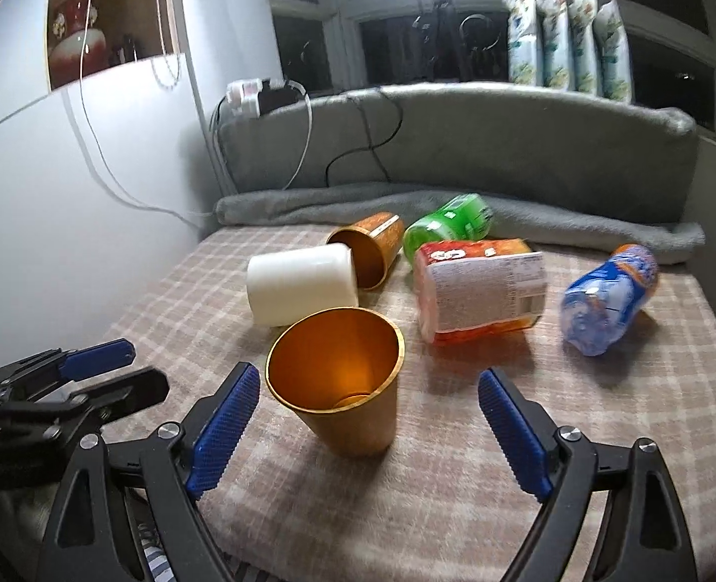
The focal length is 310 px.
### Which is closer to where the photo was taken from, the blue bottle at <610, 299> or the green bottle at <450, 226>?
blue bottle

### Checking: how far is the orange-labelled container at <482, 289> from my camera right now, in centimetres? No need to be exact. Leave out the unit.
20

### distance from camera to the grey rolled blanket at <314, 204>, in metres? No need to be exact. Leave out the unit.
0.48

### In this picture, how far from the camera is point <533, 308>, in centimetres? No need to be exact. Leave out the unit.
21

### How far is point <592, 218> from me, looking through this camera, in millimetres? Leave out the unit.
296

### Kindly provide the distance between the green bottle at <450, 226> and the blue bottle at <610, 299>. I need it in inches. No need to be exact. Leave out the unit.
7

